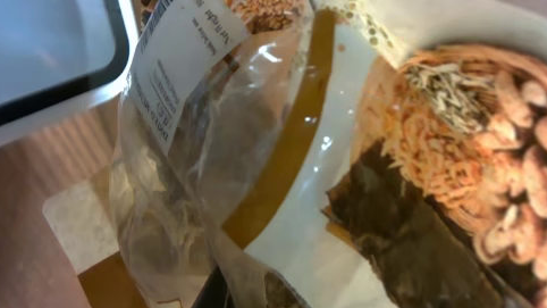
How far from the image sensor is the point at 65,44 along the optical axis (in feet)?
0.438

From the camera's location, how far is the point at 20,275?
0.210 m

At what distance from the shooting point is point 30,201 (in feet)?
0.700

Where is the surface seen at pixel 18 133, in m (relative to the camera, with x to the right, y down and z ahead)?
(-0.089, -0.007, 0.127)

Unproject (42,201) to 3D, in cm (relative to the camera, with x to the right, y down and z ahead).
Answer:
(-14.0, 2.9, 22.2)

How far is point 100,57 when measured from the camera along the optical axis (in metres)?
0.146

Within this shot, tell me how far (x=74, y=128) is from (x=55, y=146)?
0.75 inches

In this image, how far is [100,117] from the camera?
0.266 metres

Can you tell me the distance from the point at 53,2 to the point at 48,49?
0.016 metres

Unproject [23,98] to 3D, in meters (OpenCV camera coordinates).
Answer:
(-0.087, -0.019, 0.126)

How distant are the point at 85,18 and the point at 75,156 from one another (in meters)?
0.134

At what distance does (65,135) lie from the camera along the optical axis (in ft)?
0.775

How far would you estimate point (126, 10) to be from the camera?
0.492ft

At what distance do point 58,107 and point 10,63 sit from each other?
0.070 ft

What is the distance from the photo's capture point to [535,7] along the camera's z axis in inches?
6.89

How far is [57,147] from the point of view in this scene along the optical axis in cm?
23.1
